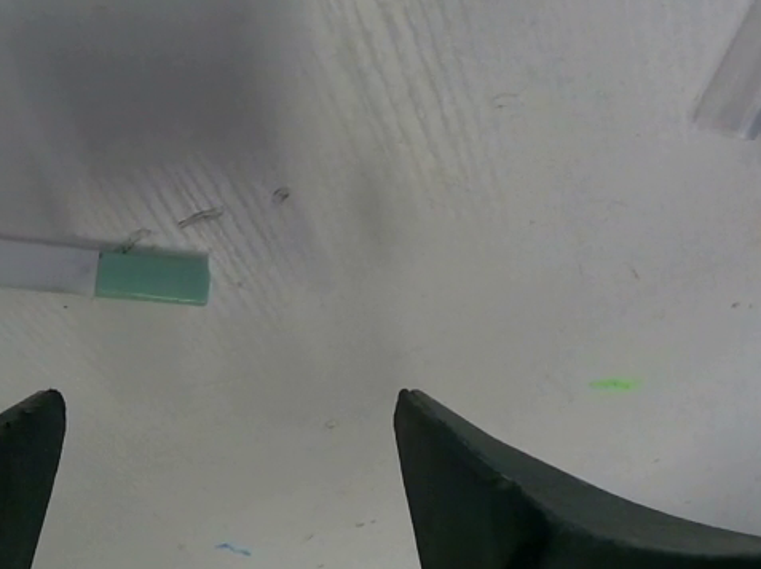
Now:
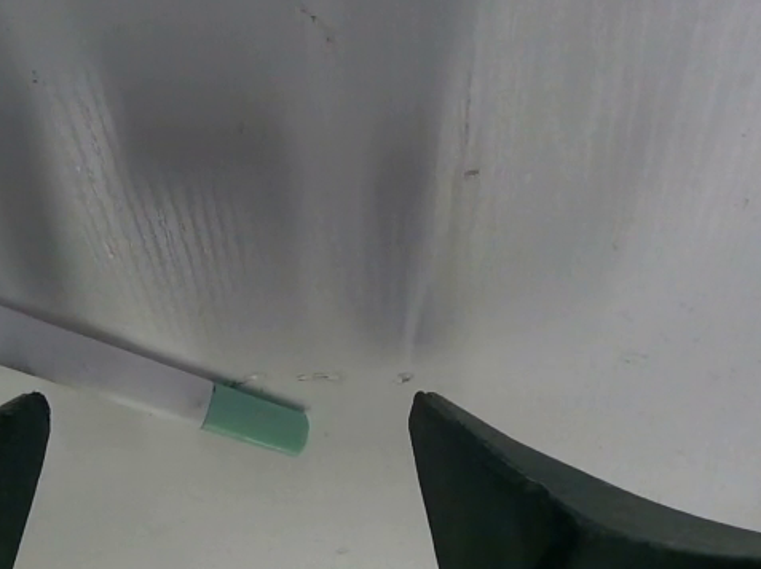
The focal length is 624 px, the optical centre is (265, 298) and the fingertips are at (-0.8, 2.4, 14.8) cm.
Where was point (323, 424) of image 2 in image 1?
[220, 266]
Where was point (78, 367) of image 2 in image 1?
out of view
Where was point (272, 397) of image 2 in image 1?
[167, 253]
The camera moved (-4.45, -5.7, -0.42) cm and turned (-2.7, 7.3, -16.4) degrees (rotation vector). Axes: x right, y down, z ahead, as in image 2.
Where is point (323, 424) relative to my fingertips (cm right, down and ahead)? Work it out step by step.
Same point in image 1: (220, 266)
Lens distortion: small
Without the rotation = (220, 266) rotated by (2.7, -7.3, 16.4) degrees = (155, 213)
Shift in y = 213 − 424 = -211 px
Pixels from centre = 213 − 298 = -85 px
Depth = (focal length × move down − pixels from centre × move ahead) / shift = (624 × (-5.7) − (-85) × (-0.42)) / (-211) = (-3556.8 − 35.7) / (-211) = -3592.5 / (-211) = 17.0 cm
Right of the camera = (x − centre x) × depth / focal length = (323 − 265) × 17.0 / 624 = 1.6 cm
Down from the camera = (y − centre y) × depth / focal length = (424 − 298) × 17.0 / 624 = 3.4 cm
From the fingertips = (right, down, depth) − fingertips = (1.6, 3.4, 17.0) − (-0.8, 2.4, 14.8) = (2.4, 1.0, 2.2) cm
Would closing now pinch that exact spot? no
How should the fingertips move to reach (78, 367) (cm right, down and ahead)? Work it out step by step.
Same point in image 1: out of view, so can't triangulate
Depth ≈ 15.2 cm
Right of the camera = (x − centre x) × depth / focal length = (78 − 265) × 15.2 / 624 = -4.6 cm
Down from the camera = (y − centre y) × depth / focal length = (367 − 298) × 15.2 / 624 = 1.7 cm
From the fingertips = (right, down, depth) − fingertips = (-4.6, 1.7, 15.2) − (-0.8, 2.4, 14.8) = (-3.8, -0.7, 0.4) cm
Would closing now pinch that exact spot? maybe
